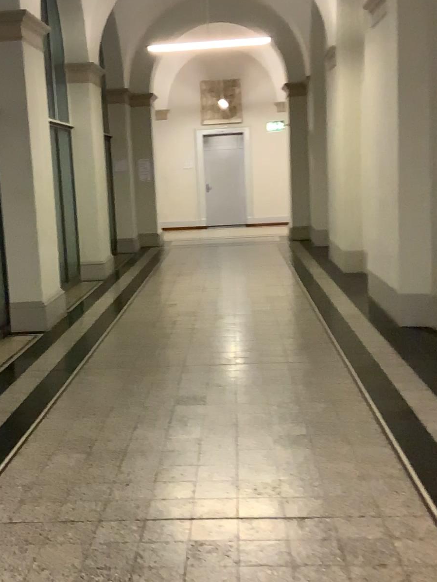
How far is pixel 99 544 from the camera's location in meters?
3.15

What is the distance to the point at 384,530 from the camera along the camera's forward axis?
3.20 meters

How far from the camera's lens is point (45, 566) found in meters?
2.99

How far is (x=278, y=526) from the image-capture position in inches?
128

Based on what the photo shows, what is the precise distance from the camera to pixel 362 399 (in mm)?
4859

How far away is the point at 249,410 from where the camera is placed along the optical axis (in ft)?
15.6

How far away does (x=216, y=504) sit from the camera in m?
3.48

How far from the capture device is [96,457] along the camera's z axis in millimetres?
4088

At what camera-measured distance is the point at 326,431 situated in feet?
14.2
